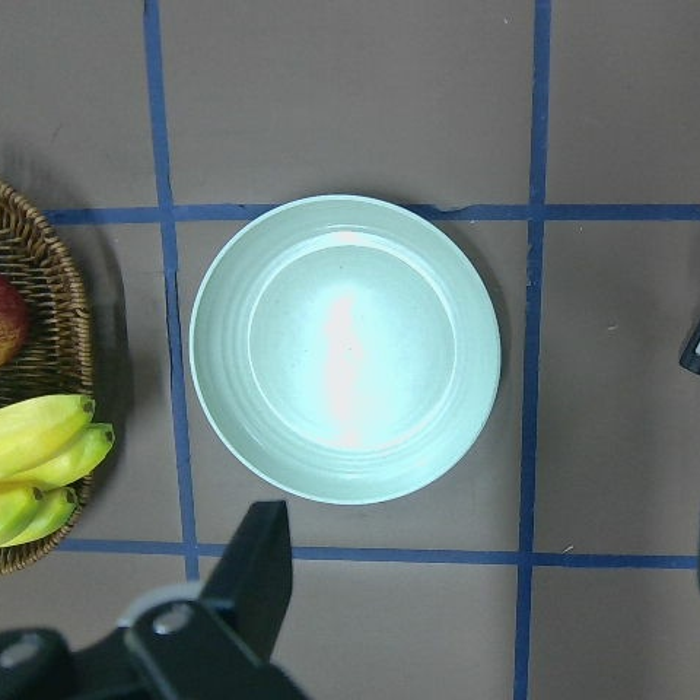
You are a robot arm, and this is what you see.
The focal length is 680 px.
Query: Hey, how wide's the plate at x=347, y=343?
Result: That'd be about 195 millimeters.
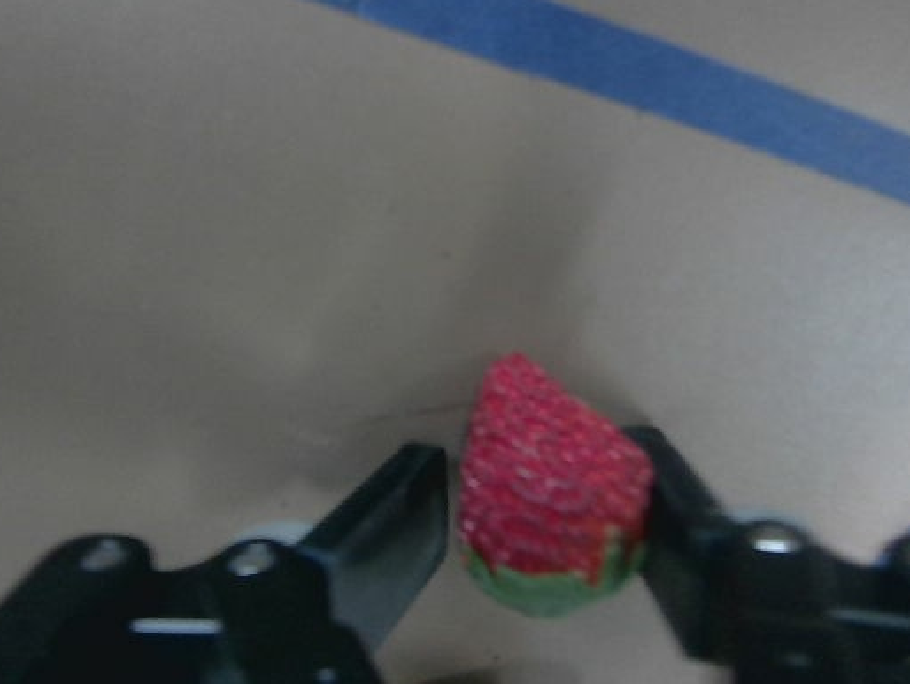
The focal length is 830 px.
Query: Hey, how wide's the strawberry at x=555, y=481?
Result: That'd be about 27 millimeters.
